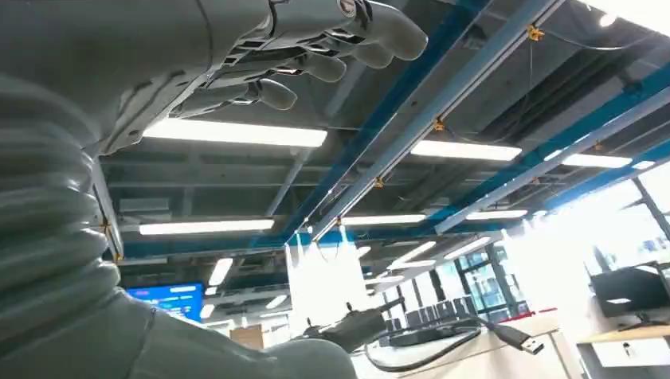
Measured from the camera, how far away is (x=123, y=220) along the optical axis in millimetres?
3489

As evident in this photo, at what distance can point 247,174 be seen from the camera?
137.93 inches

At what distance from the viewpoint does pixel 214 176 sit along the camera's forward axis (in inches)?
133.61

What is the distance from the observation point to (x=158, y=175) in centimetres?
320.5

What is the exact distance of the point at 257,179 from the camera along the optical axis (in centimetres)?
353.6
